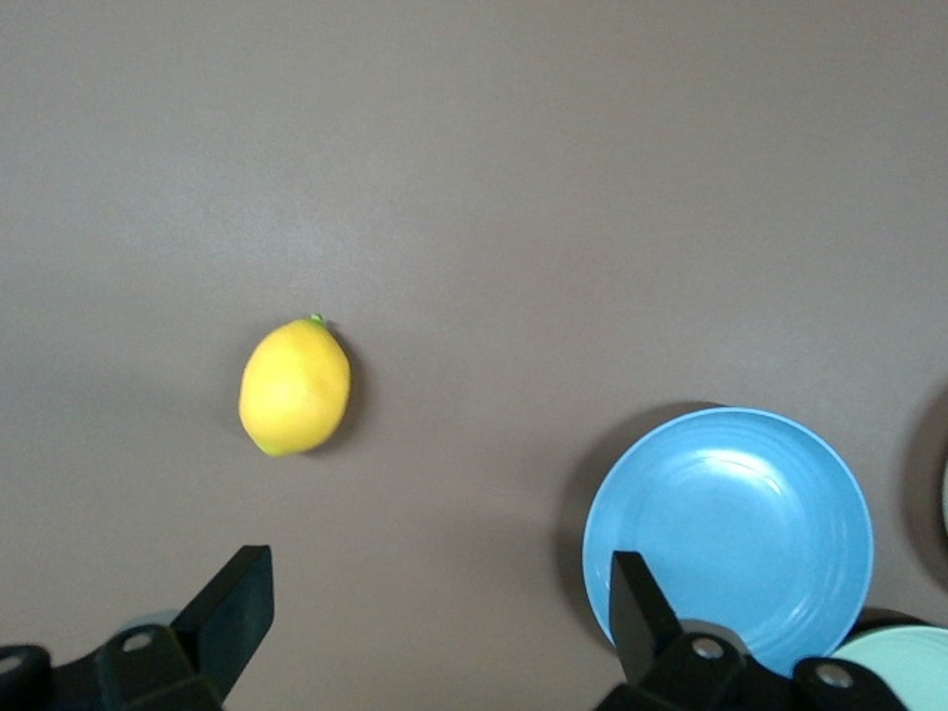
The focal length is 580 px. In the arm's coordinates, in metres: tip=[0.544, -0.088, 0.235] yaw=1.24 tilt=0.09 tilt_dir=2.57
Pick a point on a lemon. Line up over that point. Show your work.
Lemon: pixel (298, 374)
Going straight down, the gripper lands at: (457, 451)
Offset right in the image ≈ -0.097 m
Offset up in the image ≈ 0.058 m
Image right, in the arm's axes = (cos(yaw), sin(yaw)) = (cos(1.24), sin(1.24)) = (0.325, 0.946)
Image up, in the arm's axes = (-sin(yaw), cos(yaw)) = (-0.946, 0.325)
Move = offset right × image right + offset up × image up = -0.097 × (0.325, 0.946) + 0.058 × (-0.946, 0.325) = (-0.086, -0.073) m
Target = tip + move = (0.544, -0.088) + (-0.086, -0.073) = (0.458, -0.161) m
Distance to move = √((-0.086)² + (-0.073)²) = 0.113 m
Lined up before moving (within 0.02 m)? 0.113 ≥ 0.02, so no
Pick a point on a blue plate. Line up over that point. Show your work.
Blue plate: pixel (745, 514)
Going straight down, the gripper lands at: (457, 451)
Offset right in the image ≈ 0.202 m
Offset up in the image ≈ -0.049 m
Image right, in the arm's axes = (cos(yaw), sin(yaw)) = (cos(1.24), sin(1.24)) = (0.325, 0.946)
Image up, in the arm's axes = (-sin(yaw), cos(yaw)) = (-0.946, 0.325)
Move = offset right × image right + offset up × image up = 0.202 × (0.325, 0.946) + (-0.049) × (-0.946, 0.325) = (0.112, 0.175) m
Target = tip + move = (0.544, -0.088) + (0.112, 0.175) = (0.656, 0.087) m
Distance to move = √(0.112² + 0.175²) = 0.208 m
Lined up before moving (within 0.02 m)? 0.208 ≥ 0.02, so no
